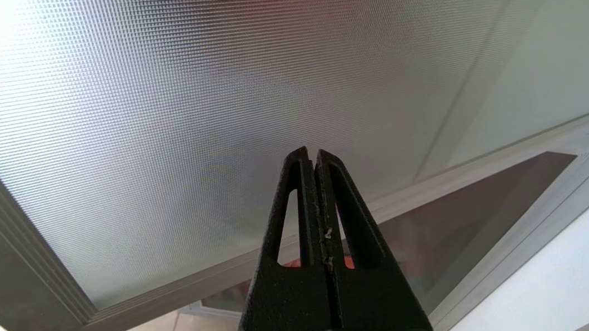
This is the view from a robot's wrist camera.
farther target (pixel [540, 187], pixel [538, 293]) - Pixel [538, 293]
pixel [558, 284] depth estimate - 54 centimeters
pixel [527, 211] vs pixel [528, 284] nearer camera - Pixel [527, 211]
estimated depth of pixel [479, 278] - 66 centimeters
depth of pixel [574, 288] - 51 centimeters
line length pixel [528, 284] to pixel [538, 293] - 3 centimeters
